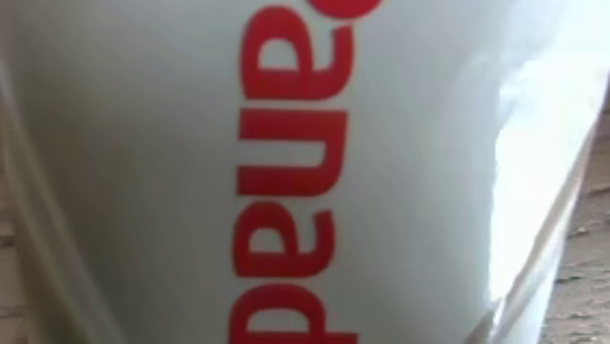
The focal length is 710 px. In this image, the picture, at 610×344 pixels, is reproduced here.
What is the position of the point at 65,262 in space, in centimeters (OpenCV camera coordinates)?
(-1.9, 0.7, 5.4)

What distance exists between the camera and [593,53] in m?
0.05

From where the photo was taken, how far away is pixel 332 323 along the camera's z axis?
0.06 m

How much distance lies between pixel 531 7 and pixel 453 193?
0.01 m

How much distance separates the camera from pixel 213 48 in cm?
5.0

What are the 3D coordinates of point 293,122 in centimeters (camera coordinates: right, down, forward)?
(-0.1, -0.4, 5.3)

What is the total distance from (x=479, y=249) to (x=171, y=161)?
2.5 centimetres

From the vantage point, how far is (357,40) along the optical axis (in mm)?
51

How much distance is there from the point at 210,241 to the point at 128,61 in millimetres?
15

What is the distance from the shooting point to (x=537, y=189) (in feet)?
0.19

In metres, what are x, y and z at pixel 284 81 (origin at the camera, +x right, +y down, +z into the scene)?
(-0.002, -0.006, 0.051)

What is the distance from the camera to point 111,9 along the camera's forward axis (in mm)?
48

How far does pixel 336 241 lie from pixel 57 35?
0.085ft

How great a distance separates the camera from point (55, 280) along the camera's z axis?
0.06m

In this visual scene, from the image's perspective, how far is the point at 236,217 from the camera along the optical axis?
5.5cm

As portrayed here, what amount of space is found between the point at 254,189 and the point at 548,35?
0.077ft

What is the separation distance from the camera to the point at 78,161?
5.2 centimetres
